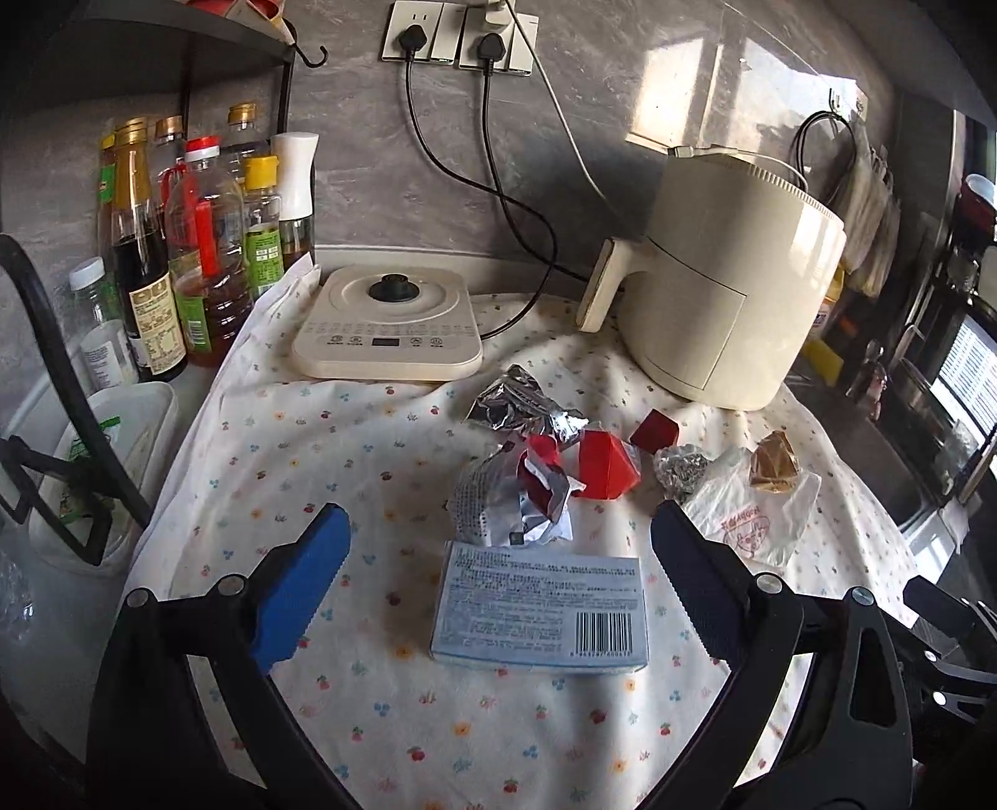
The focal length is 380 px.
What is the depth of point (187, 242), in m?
0.228
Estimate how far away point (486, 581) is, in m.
0.174
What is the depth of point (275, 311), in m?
0.351
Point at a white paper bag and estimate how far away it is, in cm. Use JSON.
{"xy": [754, 511], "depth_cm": 23.1}
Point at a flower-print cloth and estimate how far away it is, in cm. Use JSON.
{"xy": [311, 449], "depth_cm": 24.5}
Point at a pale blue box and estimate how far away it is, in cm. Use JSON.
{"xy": [542, 608], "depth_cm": 16.3}
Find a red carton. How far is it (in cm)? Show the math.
Pixel: (601, 465)
Opposite edges: (605, 500), (612, 434)
Size in the image = √((612 − 605)² + (500 − 434)²) = 66 px
Actual size ≈ 4.5 cm
Depth = focal length × actual size ÷ size in the image = 380 × 4.5 ÷ 66 = 25.9 cm
